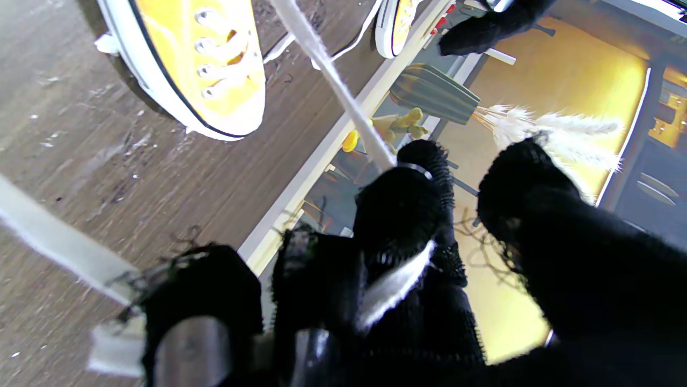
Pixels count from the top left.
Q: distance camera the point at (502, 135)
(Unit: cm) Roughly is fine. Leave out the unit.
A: 59
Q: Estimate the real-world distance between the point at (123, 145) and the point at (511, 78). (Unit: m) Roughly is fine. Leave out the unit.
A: 0.69
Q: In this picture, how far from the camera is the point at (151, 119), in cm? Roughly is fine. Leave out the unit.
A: 22
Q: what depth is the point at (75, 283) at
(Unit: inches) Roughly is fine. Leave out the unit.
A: 10
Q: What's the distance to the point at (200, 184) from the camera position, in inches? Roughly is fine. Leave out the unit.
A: 13
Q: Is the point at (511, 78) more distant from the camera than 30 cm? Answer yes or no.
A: Yes
